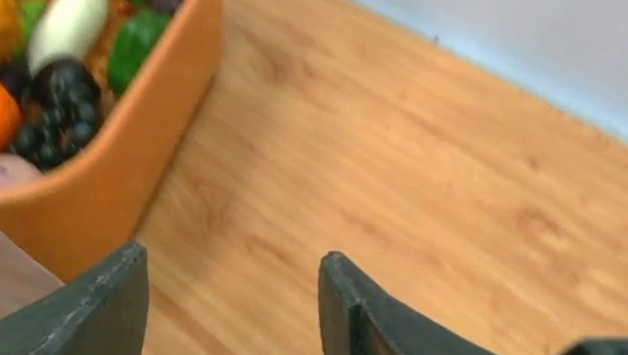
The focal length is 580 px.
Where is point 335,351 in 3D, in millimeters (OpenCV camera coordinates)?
(4, 38, 128)

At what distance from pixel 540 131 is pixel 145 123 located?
41.6 centimetres

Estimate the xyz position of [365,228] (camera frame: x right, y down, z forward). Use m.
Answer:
(0.046, 0.048, 0.541)

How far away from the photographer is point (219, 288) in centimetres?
49.0

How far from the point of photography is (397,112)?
0.634 meters

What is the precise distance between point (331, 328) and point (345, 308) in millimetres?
24

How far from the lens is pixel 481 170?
595 millimetres

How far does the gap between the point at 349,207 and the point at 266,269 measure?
0.102 m

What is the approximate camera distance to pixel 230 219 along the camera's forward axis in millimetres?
533

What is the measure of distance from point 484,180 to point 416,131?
0.278ft

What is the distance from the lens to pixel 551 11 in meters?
0.622

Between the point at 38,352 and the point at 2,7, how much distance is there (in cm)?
48.9

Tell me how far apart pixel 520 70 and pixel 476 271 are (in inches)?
10.66

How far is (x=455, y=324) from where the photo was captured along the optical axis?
1.616 ft

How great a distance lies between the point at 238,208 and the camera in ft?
1.777

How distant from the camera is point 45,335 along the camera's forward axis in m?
0.084

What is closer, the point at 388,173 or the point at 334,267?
the point at 334,267

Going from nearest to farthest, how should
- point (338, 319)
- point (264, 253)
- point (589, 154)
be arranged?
point (338, 319) < point (264, 253) < point (589, 154)

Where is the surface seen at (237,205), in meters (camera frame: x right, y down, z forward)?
(-0.073, 0.027, 0.543)

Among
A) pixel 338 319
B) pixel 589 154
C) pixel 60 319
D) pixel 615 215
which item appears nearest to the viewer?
pixel 60 319

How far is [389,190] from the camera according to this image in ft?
1.868

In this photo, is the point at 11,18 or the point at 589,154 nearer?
the point at 11,18

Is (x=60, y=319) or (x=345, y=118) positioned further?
(x=345, y=118)
